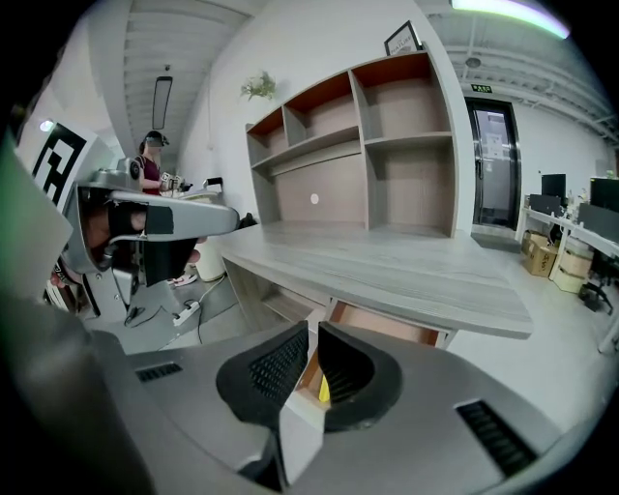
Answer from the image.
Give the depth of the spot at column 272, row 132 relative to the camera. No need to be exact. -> approximately 70 cm
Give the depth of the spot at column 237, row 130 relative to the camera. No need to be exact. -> approximately 88 cm
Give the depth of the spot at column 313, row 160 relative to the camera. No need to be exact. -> approximately 62 cm
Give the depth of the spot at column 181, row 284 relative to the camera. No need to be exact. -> approximately 110 cm
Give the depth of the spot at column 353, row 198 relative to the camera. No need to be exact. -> approximately 59 cm
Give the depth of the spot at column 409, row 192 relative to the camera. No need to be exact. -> approximately 44 cm
